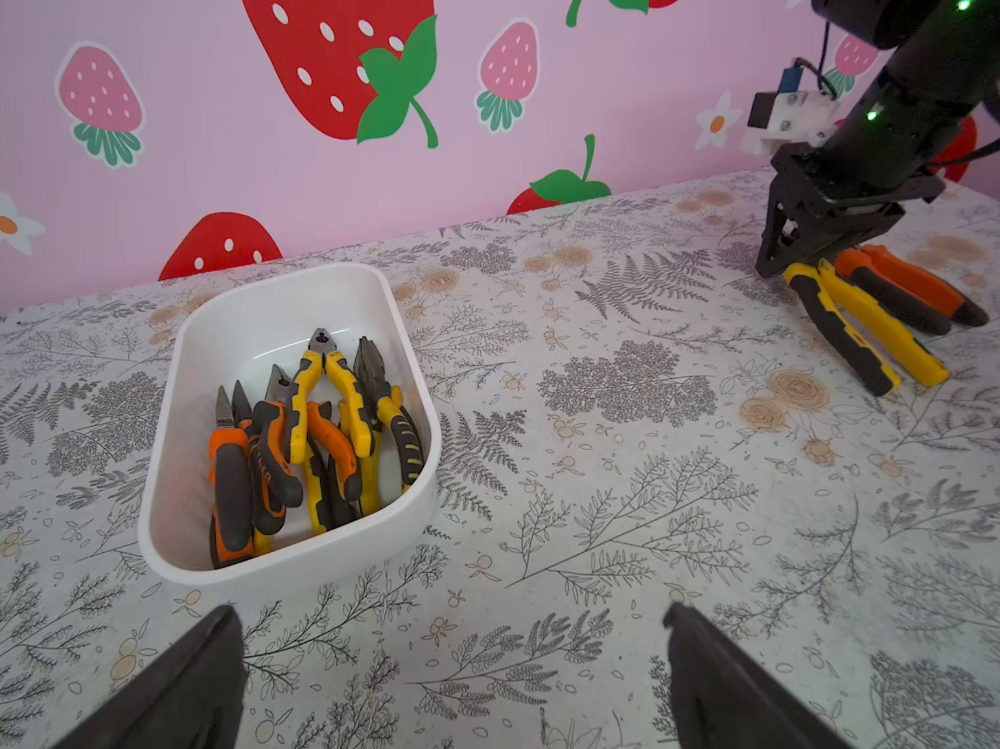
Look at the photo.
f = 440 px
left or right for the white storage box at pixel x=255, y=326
left
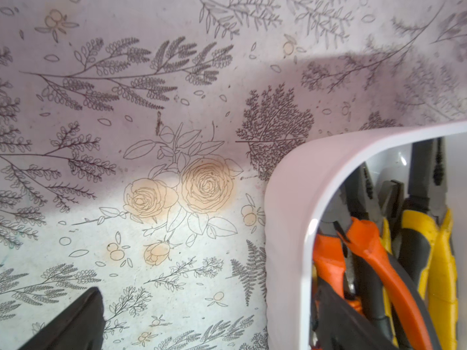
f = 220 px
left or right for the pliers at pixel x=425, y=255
right
